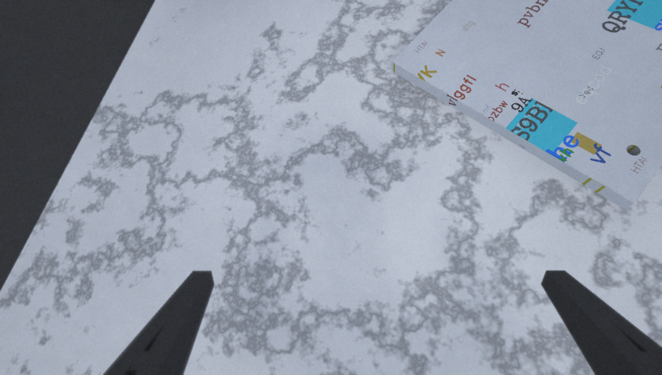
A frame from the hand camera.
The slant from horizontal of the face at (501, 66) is 0 deg.
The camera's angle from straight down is 24 deg.
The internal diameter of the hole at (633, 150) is 6 millimeters.
